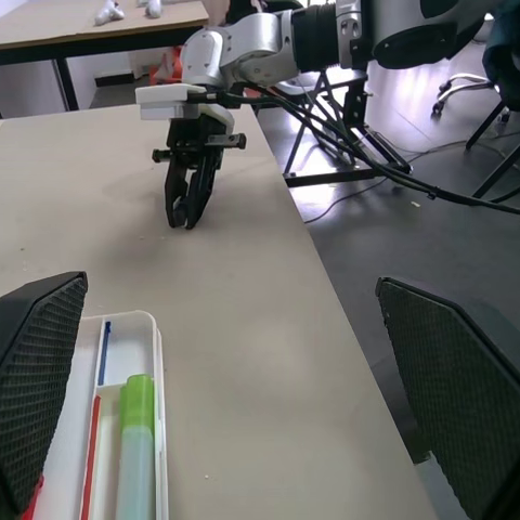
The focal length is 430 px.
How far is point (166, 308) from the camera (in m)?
0.320
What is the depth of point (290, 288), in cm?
32.8
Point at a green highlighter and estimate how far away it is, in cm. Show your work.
Position in the image: (135, 471)
Opposite edges: (121, 447), (153, 447)
Size in pixels = 153 − 121 = 32 px
Actual size ≈ 1.6 cm
Distance from the camera = focal length × actual size / size in pixels = 430 × 1.6 / 32 = 21.5 cm
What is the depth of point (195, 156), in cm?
38.9
